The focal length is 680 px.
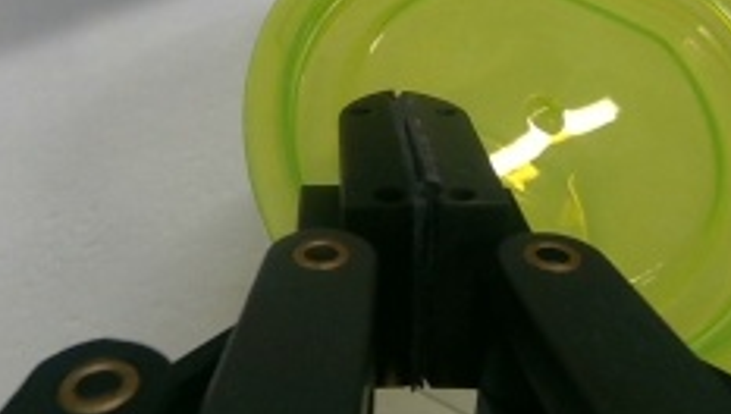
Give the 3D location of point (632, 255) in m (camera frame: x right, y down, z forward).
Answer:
(0.065, 0.012, 0.168)

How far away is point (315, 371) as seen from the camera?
0.205 feet

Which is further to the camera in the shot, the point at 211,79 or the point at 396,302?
the point at 211,79

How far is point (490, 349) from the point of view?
8.5cm

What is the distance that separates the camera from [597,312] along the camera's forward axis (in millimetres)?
71

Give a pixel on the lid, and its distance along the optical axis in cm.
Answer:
(629, 155), 17.1 cm

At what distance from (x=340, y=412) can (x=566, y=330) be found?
25 mm

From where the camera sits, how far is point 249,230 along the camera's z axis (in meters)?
0.168

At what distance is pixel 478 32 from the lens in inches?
6.82

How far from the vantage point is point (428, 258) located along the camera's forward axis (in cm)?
8.9

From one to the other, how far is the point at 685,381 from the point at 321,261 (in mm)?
41

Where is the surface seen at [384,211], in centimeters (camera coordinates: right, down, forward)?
(0.2, 0.1, 8.9)

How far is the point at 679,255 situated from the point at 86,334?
140mm

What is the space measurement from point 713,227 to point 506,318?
11.4 cm

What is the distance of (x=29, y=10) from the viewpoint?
189 mm

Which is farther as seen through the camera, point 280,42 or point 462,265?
point 280,42

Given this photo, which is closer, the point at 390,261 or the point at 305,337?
the point at 305,337

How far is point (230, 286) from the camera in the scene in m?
0.161
